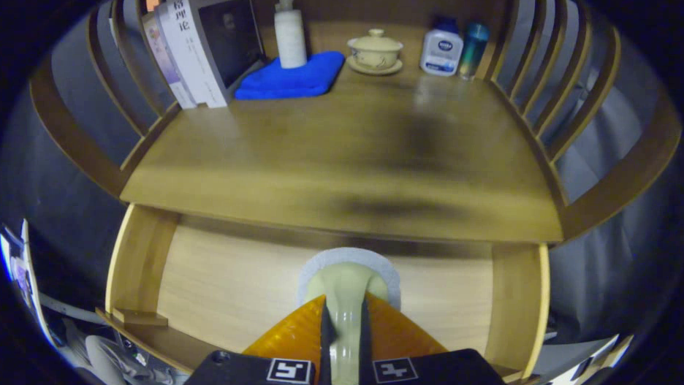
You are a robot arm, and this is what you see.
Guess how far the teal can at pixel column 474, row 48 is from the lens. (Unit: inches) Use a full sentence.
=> In camera coordinates, the teal can at pixel column 474, row 48 has a depth of 10.8 in.
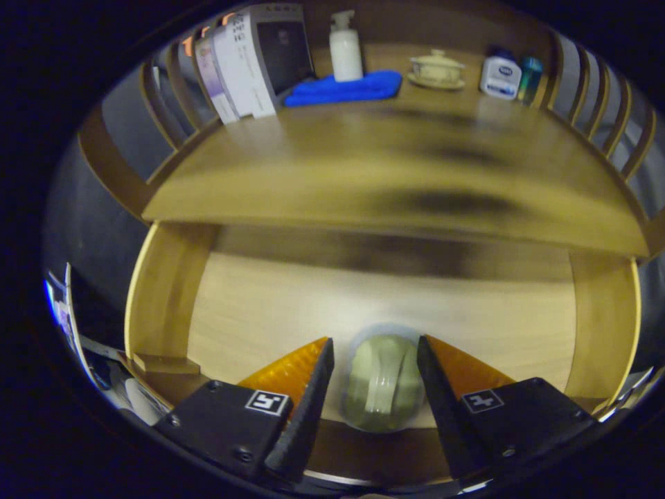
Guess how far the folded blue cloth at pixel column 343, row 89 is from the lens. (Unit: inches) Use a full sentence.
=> In camera coordinates, the folded blue cloth at pixel column 343, row 89 has a depth of 8.0 in.
